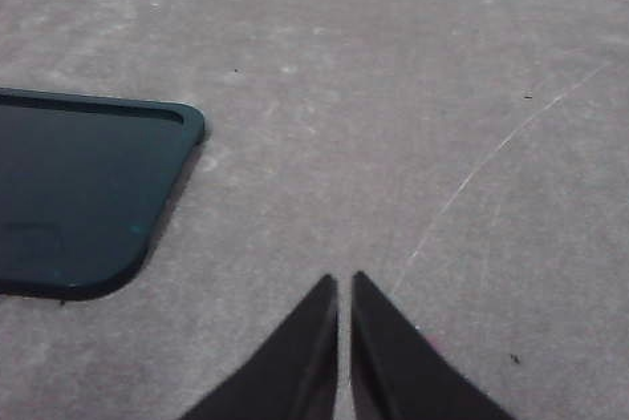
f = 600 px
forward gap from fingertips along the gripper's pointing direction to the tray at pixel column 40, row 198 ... 17.6cm
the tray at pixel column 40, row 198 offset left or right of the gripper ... Left 15.5cm
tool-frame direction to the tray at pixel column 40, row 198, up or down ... Down
